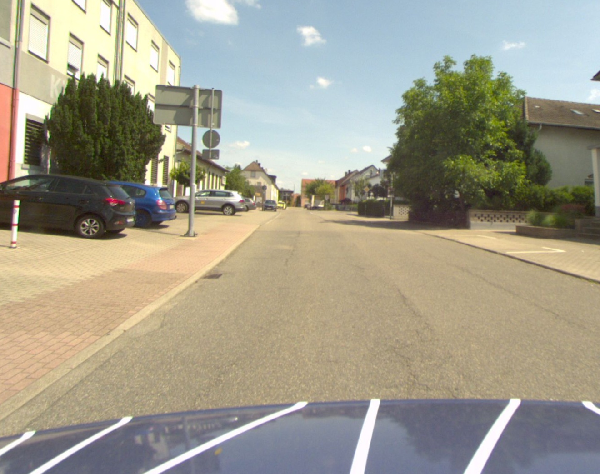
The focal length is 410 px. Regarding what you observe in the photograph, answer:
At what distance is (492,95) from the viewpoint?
20681 millimetres

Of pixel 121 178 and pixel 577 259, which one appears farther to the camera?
pixel 121 178

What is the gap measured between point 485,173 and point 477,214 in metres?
2.15

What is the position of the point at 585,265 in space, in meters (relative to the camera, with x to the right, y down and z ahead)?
(6.56, 0.70, 8.57)

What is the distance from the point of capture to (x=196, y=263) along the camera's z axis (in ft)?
33.2

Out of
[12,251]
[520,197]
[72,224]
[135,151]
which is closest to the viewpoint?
[12,251]

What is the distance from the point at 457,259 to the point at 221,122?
8.66 meters

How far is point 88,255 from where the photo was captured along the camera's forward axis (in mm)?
10196

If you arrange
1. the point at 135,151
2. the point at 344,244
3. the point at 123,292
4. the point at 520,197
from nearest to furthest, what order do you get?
1. the point at 123,292
2. the point at 344,244
3. the point at 135,151
4. the point at 520,197

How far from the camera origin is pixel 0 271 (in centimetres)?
806

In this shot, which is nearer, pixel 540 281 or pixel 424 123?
pixel 540 281

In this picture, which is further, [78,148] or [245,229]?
[245,229]

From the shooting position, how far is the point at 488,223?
65.9 feet

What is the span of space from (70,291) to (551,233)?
14.2 metres

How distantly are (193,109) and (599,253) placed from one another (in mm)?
12845

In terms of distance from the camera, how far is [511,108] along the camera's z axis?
2288 cm

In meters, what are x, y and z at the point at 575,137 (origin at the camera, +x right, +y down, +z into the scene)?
(17.38, -6.16, 22.82)

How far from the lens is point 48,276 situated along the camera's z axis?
316 inches

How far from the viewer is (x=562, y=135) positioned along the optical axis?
22.8 metres

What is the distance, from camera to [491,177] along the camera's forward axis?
20200 millimetres

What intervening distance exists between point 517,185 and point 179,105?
18.1 meters

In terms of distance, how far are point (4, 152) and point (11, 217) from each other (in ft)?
22.3

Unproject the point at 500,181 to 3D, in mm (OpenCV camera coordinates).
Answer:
(10886, -2944, 20517)
